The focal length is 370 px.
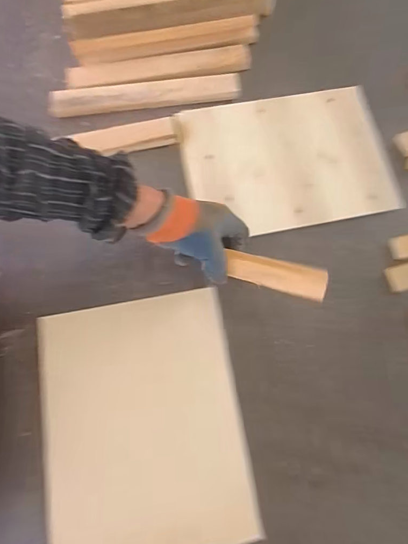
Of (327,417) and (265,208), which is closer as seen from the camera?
(327,417)

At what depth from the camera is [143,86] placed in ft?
1.96

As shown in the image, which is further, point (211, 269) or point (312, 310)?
point (312, 310)

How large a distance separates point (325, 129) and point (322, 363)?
1.195 ft

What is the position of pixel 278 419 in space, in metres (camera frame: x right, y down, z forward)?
(0.099, 0.191, 0.498)

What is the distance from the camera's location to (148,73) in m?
0.61

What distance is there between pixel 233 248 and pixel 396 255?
10.11 inches

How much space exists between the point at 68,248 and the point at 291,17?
59.4 centimetres

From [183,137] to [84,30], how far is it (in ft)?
0.77

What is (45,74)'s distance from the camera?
64.5 cm

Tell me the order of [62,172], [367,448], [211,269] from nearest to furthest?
[62,172] < [211,269] < [367,448]

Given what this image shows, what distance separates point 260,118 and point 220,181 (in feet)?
0.43

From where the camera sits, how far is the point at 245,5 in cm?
57.0

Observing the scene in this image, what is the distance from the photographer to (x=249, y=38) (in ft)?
2.00

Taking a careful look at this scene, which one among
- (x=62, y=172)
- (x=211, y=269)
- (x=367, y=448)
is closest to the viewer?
(x=62, y=172)

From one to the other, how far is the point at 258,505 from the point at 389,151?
0.55 meters

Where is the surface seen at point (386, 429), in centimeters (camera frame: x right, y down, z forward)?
(24.1, 20.6, 48.9)

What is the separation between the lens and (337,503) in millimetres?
476

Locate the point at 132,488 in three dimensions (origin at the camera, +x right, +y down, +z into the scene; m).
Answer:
(-0.083, 0.258, 0.480)

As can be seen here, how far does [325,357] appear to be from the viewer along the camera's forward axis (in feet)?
1.68

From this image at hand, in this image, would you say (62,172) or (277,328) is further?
(277,328)

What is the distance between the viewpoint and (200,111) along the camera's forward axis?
23.12 inches

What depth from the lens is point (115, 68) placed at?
61.0 cm
